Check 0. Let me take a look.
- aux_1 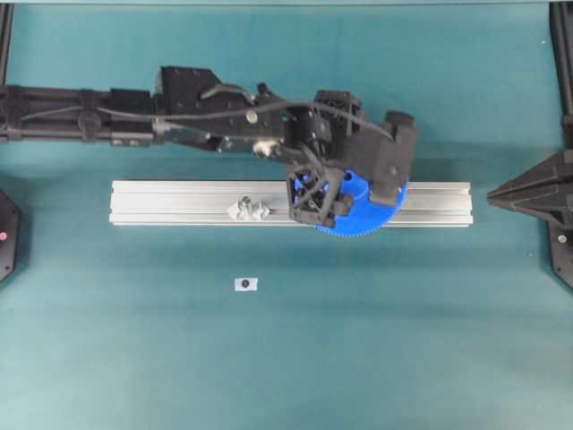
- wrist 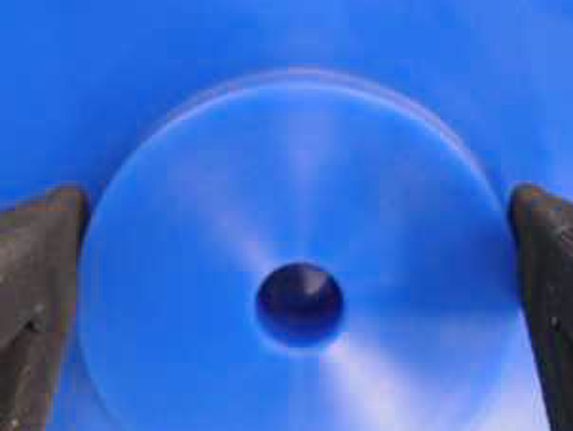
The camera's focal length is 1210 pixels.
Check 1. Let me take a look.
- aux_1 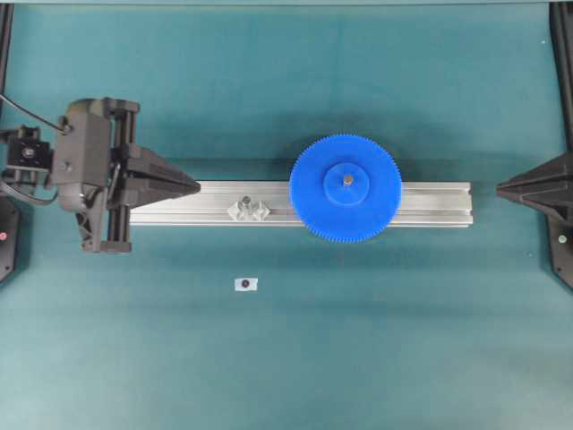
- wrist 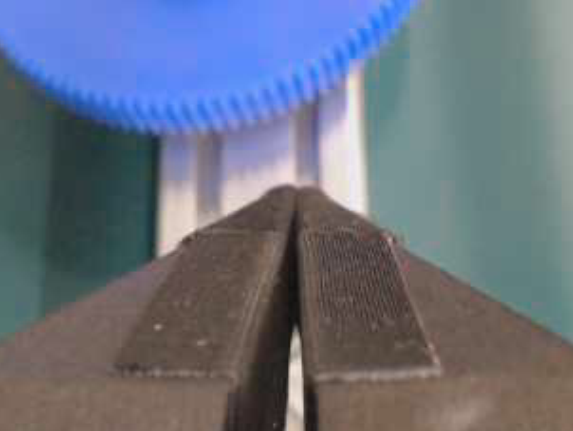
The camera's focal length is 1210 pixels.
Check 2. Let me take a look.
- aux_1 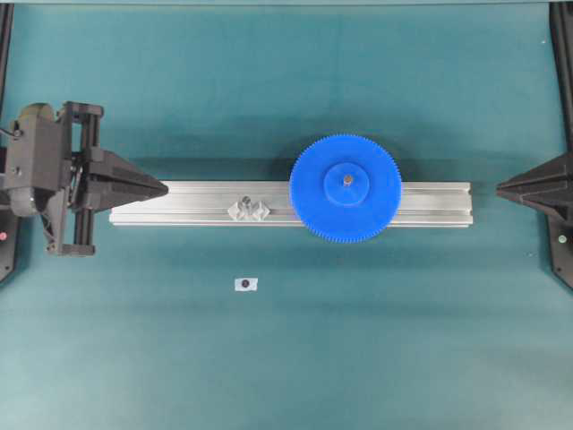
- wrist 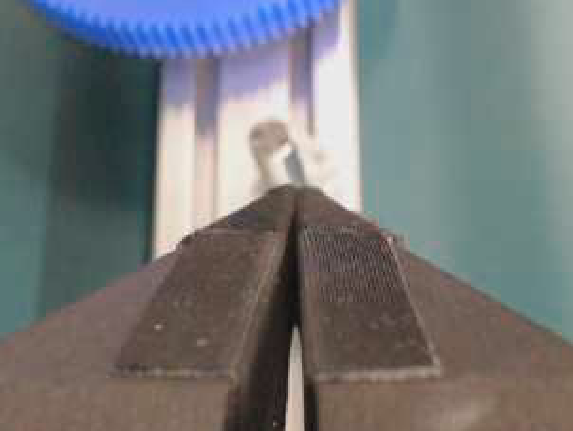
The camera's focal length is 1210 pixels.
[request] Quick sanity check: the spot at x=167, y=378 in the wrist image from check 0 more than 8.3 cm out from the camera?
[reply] yes
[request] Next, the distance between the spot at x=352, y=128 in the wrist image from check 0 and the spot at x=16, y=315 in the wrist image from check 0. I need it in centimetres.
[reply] Roughly 4.9 cm in a straight line.
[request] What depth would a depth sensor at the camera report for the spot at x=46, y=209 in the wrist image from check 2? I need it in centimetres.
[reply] 41.7 cm.
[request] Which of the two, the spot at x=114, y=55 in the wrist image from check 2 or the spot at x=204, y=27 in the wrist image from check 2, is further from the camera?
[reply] Looks like the spot at x=114, y=55 in the wrist image from check 2.
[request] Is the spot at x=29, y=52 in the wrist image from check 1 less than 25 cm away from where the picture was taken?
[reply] no
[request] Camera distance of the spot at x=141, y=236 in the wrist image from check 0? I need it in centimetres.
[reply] That's 15.6 cm.
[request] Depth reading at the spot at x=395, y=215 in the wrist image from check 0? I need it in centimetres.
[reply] It's about 15.5 cm away.
